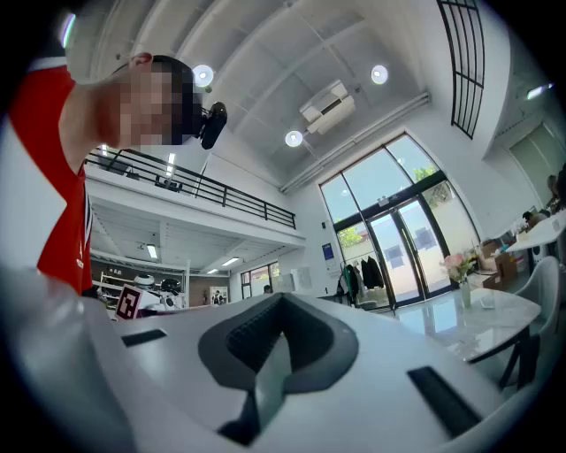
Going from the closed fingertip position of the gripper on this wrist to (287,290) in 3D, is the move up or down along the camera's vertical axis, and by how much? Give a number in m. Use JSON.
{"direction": "down", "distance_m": 1.976}

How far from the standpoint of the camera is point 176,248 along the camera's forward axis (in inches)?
138.59

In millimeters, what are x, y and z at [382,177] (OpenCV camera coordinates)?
(2965, -1514, 3418)

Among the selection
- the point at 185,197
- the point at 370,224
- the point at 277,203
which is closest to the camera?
the point at 185,197

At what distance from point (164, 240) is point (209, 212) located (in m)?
1.77

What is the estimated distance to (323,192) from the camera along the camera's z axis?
482.9cm

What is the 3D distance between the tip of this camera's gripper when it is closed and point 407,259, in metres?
3.98

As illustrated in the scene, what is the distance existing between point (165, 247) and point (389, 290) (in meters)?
6.42

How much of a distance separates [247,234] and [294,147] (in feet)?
13.01

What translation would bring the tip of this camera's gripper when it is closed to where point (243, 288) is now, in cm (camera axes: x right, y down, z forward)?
(-222.2, 325.4, 645.5)

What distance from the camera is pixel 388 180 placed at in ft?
10.70

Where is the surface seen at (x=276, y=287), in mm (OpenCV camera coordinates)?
(-312, 2064, 4327)

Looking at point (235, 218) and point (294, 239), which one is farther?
point (294, 239)

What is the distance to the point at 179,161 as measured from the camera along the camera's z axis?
13.007 ft

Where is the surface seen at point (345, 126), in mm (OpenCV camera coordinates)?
(2234, -3768, 4038)

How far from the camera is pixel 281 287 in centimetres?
419.6

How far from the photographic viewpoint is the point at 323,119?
3306 millimetres

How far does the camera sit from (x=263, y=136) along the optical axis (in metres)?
4.30

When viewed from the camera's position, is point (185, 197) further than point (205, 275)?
No

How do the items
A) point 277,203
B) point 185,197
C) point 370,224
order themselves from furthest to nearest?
point 277,203 > point 370,224 > point 185,197

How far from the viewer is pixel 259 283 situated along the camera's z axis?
5.91 meters

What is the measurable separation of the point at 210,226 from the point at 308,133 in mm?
3922

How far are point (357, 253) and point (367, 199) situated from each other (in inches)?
65.01

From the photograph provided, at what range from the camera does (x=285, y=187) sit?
201.80 inches

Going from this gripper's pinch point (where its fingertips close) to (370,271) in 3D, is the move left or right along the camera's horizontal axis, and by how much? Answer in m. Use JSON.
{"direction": "right", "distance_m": 1.985}

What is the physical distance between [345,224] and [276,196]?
2671 mm

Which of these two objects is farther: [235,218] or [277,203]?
[277,203]
